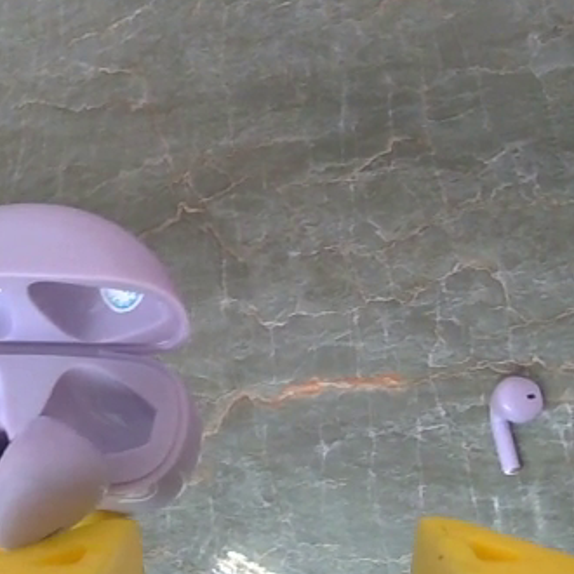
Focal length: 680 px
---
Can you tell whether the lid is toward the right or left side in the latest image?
left
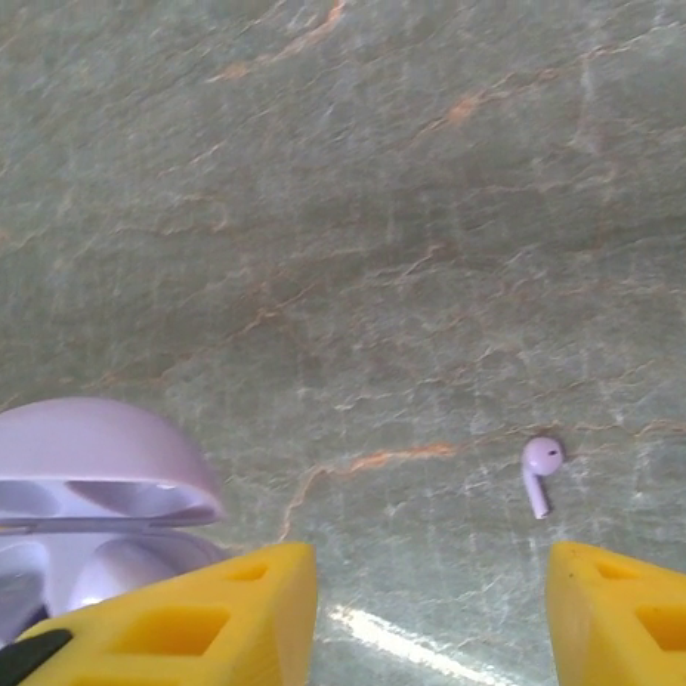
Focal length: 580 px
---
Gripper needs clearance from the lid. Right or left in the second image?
right
